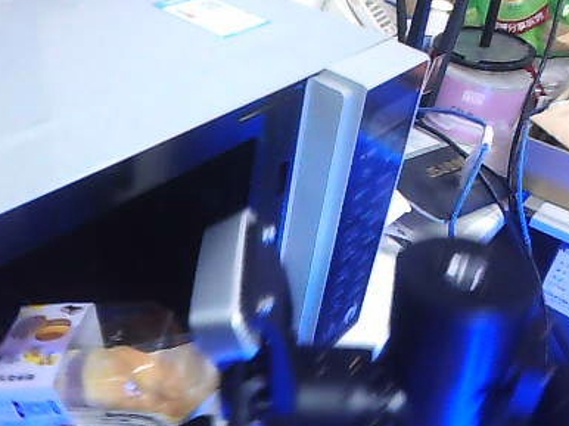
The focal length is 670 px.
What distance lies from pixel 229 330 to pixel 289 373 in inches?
2.86

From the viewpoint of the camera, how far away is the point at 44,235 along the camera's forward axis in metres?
0.259

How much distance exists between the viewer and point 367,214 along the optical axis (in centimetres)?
46.6

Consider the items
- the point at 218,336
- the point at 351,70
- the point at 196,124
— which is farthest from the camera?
the point at 351,70

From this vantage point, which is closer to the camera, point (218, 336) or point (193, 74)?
point (218, 336)

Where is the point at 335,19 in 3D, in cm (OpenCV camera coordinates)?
(3.4, -12.9, 44.7)

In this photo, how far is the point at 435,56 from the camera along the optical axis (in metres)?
0.870

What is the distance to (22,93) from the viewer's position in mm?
308

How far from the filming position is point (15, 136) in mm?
279

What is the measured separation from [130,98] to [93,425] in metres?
0.159

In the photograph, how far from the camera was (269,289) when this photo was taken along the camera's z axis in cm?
28.8

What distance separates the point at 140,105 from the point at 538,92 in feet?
2.353

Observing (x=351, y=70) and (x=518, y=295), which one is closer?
(x=518, y=295)

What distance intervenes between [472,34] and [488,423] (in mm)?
764

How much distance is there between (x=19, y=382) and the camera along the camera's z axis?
31.4 centimetres

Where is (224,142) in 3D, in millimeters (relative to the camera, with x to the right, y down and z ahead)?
(-30, -36, 335)

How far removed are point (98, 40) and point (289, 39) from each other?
4.52 inches

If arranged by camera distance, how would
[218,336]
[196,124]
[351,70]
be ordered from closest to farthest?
[218,336] → [196,124] → [351,70]

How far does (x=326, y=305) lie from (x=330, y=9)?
738mm

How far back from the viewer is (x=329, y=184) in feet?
1.346

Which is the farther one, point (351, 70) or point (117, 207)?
point (351, 70)

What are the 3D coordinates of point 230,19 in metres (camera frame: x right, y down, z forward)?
(-0.034, -0.122, 0.421)

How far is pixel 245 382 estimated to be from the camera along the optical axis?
1.034 feet
